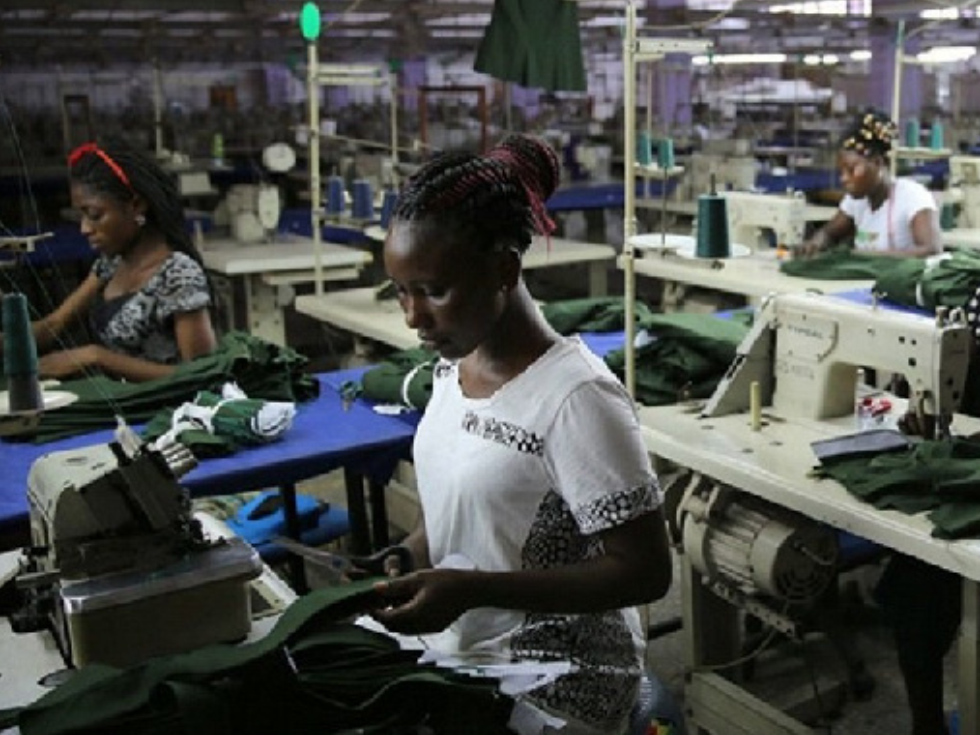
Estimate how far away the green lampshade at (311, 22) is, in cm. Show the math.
Endpoints: (310, 1), (310, 41)
True size ≈ 16.2 cm
Size in pixels = 41 - 1 = 40 px
Focal length ≈ 1190 px
Depth = focal length · true size / size in pixels = 1190 · 16.2 / 40 = 481.9 cm
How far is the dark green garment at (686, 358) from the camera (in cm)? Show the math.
Endpoints: (605, 357), (735, 357)
True size ≈ 33.9 cm
Size in pixels = 735 - 605 = 130 px
Depth = focal length · true size / size in pixels = 1190 · 33.9 / 130 = 310.3 cm
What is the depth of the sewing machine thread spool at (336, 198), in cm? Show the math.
Endpoints: (336, 176), (334, 215)
True size ≈ 19.0 cm
Size in pixels = √((336 - 334)² + (215 - 176)²) = 39 px
Depth = focal length · true size / size in pixels = 1190 · 19.0 / 39 = 579.7 cm
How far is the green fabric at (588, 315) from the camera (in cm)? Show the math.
Endpoints: (545, 317), (651, 311)
True size ≈ 34.8 cm
Size in pixels = √((651 - 545)² + (317 - 311)²) = 106 px
Depth = focal length · true size / size in pixels = 1190 · 34.8 / 106 = 390.7 cm
